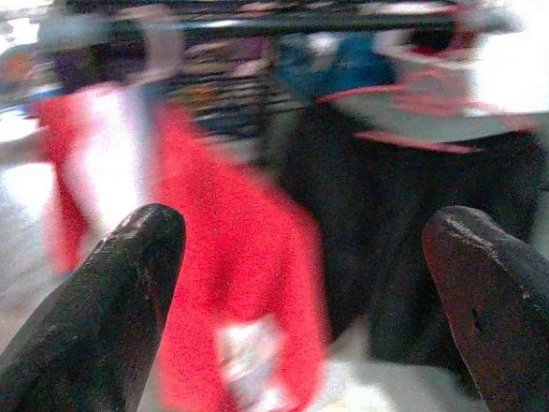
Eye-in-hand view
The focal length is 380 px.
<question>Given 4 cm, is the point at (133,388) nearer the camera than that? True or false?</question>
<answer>false</answer>
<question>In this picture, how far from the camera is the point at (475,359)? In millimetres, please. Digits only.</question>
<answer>77</answer>
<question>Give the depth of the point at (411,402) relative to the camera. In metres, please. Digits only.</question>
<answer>0.835</answer>
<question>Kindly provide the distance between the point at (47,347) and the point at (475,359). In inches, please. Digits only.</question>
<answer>3.1</answer>
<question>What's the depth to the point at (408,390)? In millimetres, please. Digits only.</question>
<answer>850</answer>
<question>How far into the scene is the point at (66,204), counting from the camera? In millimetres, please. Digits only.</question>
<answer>539</answer>
